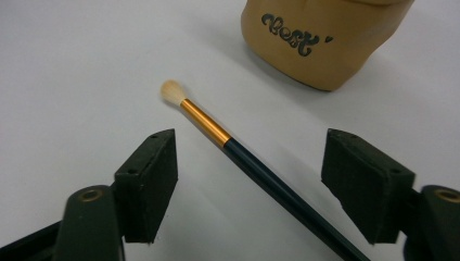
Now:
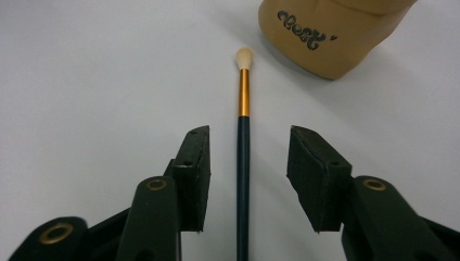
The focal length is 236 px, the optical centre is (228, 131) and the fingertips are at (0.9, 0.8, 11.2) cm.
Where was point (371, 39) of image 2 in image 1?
[373, 38]
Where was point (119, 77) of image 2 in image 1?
[82, 98]
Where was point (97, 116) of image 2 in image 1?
[52, 144]
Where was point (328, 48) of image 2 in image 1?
[322, 52]
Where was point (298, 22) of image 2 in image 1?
[286, 24]
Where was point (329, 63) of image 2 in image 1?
[325, 71]
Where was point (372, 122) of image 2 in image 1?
[380, 137]
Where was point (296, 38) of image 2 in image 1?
[285, 44]
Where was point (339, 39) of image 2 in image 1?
[335, 40]
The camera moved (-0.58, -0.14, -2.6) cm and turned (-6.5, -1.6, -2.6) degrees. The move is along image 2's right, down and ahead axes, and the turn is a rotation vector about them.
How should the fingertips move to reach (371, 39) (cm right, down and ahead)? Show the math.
Same point in image 1: (373, 38)
Lens distortion: small
Without the rotation = (373, 38) rotated by (6.5, 1.6, 2.6) degrees = (395, 11)
Disparity in y = 11 - 39 = -28 px
Pixels from centre = 11 - 131 = -120 px
Depth = (focal length * move down - pixels from centre * move ahead) / disparity = (236 * (-0.14) - (-120) * (-2.6)) / (-28) = (-33.04 - 312) / (-28) = -345.04 / (-28) = 12.3 cm
Right of the camera = (x - centre x) * depth / focal length = (371 - 228) * 12.3 / 236 = 7.5 cm
Down from the camera = (y - centre y) * depth / focal length = (39 - 131) * 12.3 / 236 = -4.8 cm
From the fingertips = (right, down, depth) - fingertips = (7.5, -4.8, 12.3) - (0.9, 0.8, 11.2) = (6.6, -5.6, 1.1) cm
Between the fingers? no
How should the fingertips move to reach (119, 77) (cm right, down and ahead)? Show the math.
Same point in image 1: (82, 98)
Lens distortion: small
Without the rotation = (82, 98) rotated by (6.5, 1.6, 2.6) degrees = (90, 64)
Disparity in x = 90 - 119 = -29 px
Pixels from centre = 90 - 228 = -138 px
Depth = (focal length * move right - pixels from centre * move ahead) / disparity = (236 * (-0.58) - (-138) * (-2.6)) / (-29) = (-136.88 - 358.8) / (-29) = -495.68 / (-29) = 17.1 cm
Right of the camera = (x - centre x) * depth / focal length = (119 - 228) * 17.1 / 236 = -7.9 cm
Down from the camera = (y - centre y) * depth / focal length = (77 - 131) * 17.1 / 236 = -3.9 cm
From the fingertips = (right, down, depth) - fingertips = (-7.9, -3.9, 17.1) - (0.9, 0.8, 11.2) = (-8.8, -4.7, 5.9) cm
Between the fingers? no
